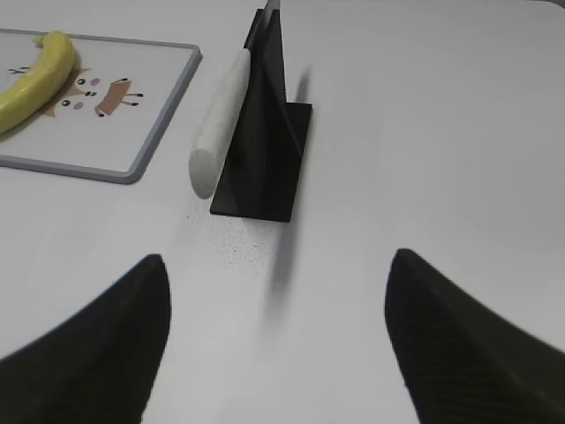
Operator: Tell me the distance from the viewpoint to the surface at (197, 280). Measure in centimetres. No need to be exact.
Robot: about 37 centimetres
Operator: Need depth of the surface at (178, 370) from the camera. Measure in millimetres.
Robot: about 332 millimetres
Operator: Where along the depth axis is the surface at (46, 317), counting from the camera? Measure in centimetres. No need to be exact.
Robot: about 36 centimetres
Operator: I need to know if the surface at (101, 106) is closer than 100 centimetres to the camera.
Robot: yes
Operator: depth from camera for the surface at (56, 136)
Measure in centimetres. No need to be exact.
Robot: about 48 centimetres
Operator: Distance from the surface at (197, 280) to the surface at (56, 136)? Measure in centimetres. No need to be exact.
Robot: about 25 centimetres
